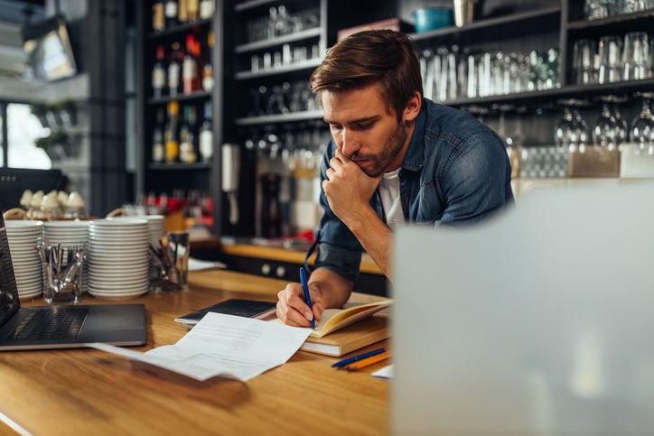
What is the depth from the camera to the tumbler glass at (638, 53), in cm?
224.0
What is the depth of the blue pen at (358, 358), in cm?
93.7
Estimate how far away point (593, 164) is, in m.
2.434
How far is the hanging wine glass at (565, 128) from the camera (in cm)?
249.8
